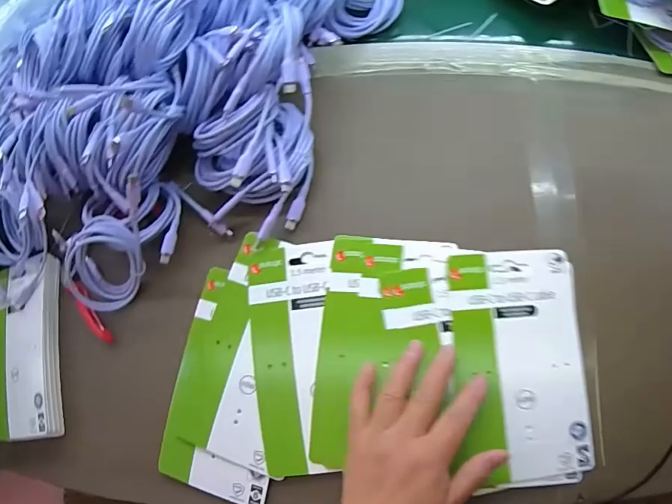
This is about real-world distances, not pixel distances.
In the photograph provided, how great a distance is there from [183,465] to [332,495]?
0.128 metres

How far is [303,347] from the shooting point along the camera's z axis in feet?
1.154

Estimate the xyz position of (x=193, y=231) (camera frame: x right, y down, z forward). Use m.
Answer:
(-0.134, -0.021, 0.414)

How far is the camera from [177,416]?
35.1 centimetres

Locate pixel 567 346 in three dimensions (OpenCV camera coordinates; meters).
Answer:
(0.178, 0.072, 0.318)

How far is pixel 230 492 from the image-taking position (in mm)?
324

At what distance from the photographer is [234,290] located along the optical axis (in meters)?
0.375

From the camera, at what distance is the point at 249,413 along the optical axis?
341 millimetres

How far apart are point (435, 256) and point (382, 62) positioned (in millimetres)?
223

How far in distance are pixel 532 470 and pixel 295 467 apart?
0.591 ft

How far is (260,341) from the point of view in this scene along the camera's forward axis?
0.359 metres

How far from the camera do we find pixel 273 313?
0.364 m

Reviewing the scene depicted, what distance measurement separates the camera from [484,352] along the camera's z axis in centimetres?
32.5

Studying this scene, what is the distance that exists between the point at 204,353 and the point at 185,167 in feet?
0.581

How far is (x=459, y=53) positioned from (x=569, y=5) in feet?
0.532

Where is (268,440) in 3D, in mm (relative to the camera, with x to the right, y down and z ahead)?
(-57, 141, 332)

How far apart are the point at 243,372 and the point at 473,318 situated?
0.186 m

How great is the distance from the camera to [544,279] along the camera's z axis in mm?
336
